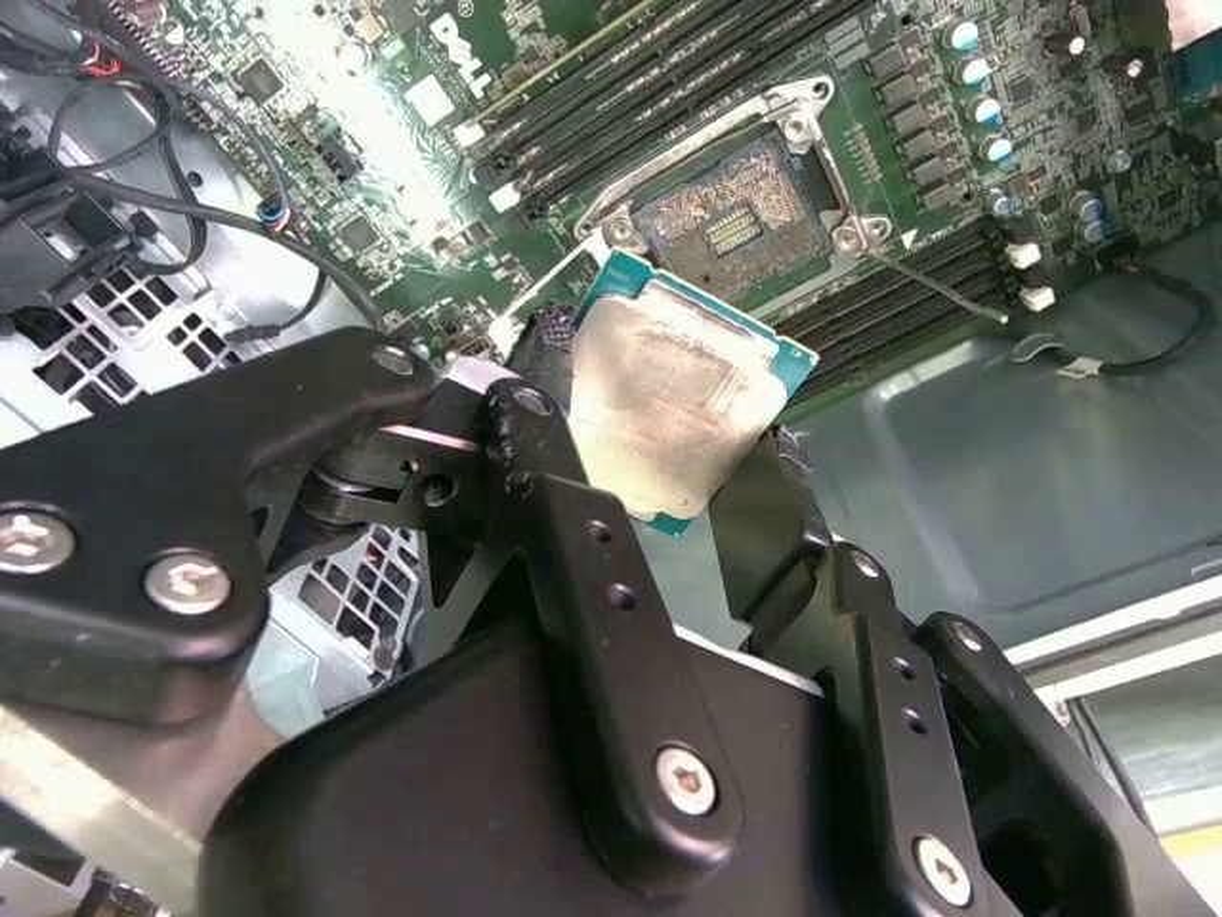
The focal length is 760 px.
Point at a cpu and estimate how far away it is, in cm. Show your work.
Location: (669, 392)
Endpoints: (571, 347), (749, 448)
Apparent span = sqrt((749 - 571)^2 + (448 - 347)^2) = 205 px
True span: about 3.9 cm
Depth = focal length * true span / apparent span = 760 * 3.9 / 205 = 14.5 cm
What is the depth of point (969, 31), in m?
0.239
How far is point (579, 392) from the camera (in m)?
0.143
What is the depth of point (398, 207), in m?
0.281
